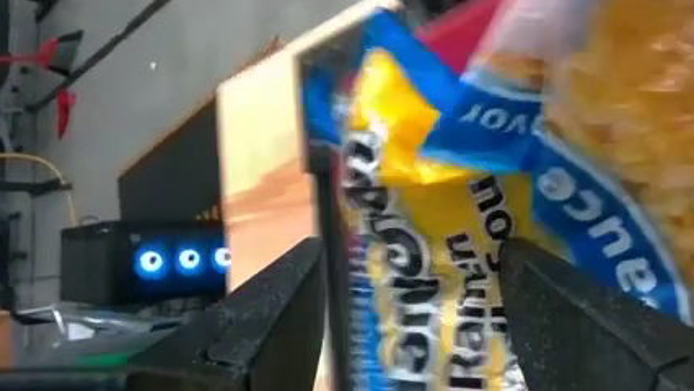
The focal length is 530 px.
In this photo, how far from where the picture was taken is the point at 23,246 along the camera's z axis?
3.699m

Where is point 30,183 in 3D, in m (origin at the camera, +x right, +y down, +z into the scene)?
(-1.993, -0.079, 3.375)

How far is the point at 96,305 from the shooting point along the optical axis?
1.449 metres

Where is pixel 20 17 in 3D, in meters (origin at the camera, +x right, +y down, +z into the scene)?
(-2.295, -1.256, 3.702)

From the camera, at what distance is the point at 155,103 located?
2.333m

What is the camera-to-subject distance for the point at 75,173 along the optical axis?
303.5 centimetres

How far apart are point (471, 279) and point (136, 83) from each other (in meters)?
2.631

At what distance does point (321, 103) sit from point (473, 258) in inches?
5.75

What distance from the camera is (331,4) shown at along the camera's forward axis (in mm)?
1517

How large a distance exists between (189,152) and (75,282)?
27.47 inches

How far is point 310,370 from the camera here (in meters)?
0.092

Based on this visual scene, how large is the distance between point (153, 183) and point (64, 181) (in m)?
1.197

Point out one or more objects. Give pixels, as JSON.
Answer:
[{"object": "yellow-and-blue noodle packet", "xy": [435, 277]}]

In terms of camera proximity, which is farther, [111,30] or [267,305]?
[111,30]

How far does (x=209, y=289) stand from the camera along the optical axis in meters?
1.618

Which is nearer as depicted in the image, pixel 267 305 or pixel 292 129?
pixel 267 305

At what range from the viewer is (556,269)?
0.087 metres

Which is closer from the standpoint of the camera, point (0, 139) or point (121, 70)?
point (121, 70)
